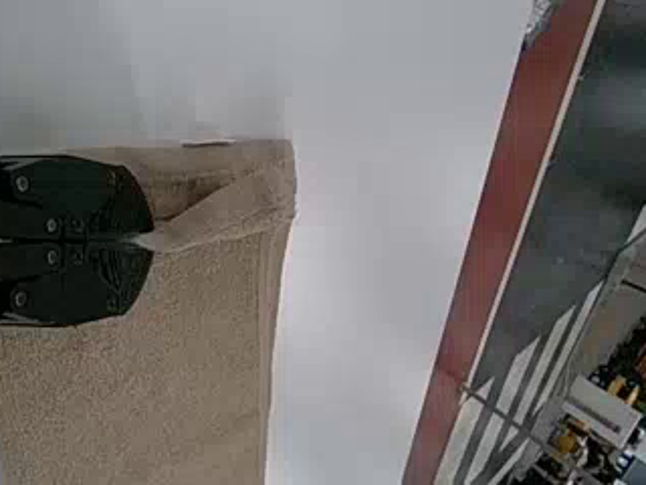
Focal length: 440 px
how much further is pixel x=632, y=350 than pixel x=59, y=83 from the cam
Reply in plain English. Depth difference is 9.057 m.
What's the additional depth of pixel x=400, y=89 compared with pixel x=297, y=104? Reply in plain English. I'd say 0.055 m.
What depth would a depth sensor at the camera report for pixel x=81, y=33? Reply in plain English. Its depth is about 0.164 m.
